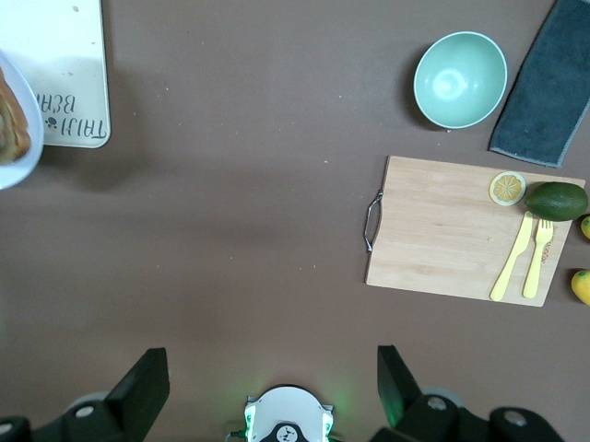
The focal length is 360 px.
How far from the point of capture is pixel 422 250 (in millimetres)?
637

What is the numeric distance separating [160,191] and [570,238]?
73.7 cm

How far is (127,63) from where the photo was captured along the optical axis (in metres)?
0.589

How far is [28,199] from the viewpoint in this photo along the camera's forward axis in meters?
0.663

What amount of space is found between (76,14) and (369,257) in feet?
2.089

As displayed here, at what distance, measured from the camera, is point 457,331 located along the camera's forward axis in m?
0.687

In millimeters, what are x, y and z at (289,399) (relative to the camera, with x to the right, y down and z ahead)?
(-16, 358, 717)

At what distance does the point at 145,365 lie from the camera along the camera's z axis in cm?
13.1

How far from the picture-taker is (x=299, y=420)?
26.78 inches

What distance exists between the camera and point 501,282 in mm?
641

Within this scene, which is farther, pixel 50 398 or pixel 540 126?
pixel 50 398

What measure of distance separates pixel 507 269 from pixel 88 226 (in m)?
0.776

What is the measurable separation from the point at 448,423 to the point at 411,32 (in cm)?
59.3

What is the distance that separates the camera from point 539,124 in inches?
22.66

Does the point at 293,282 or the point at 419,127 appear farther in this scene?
the point at 293,282

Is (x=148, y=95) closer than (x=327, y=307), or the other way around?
(x=148, y=95)

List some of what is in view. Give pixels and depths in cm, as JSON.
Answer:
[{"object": "cutting board", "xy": [442, 231], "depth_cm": 62.5}, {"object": "tray", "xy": [55, 55], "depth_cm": 58.9}]

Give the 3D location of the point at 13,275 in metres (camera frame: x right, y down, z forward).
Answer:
(-0.570, 0.107, 0.710)
